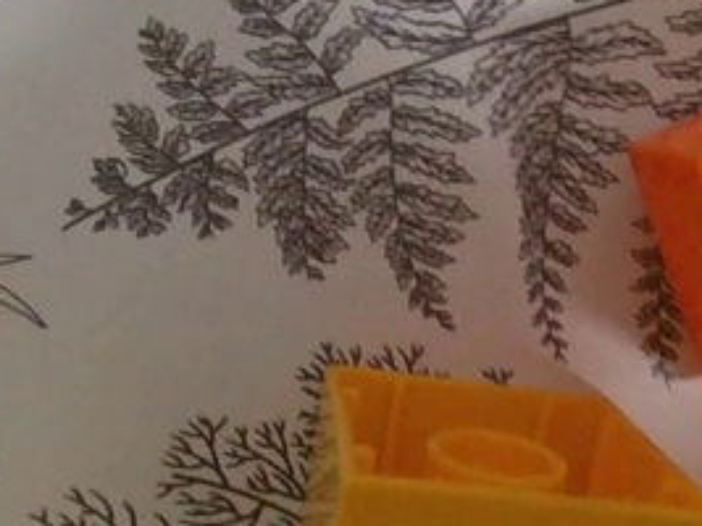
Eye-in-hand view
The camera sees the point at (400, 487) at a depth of 0.080 meters.
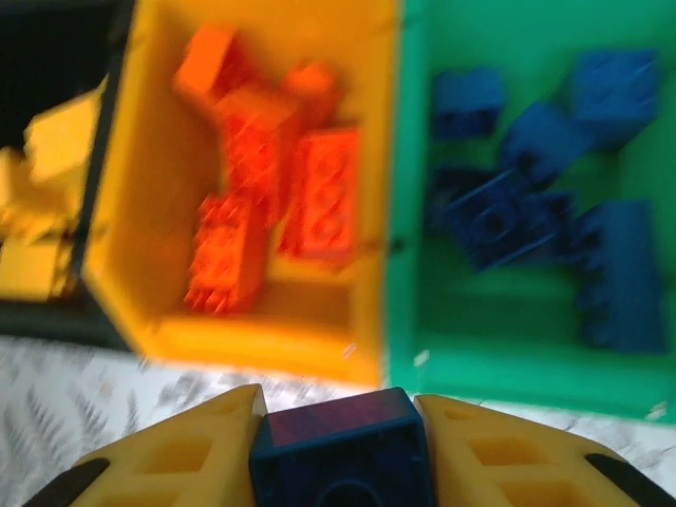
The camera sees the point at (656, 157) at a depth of 0.174 meters.
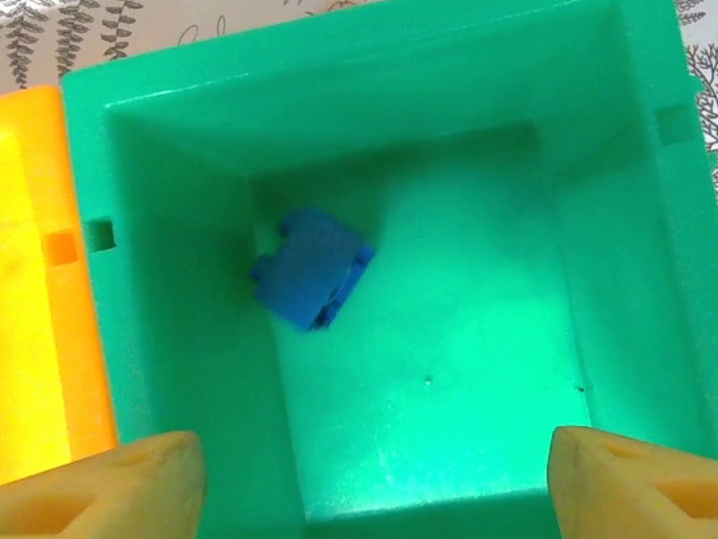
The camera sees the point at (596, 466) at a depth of 0.075 meters.
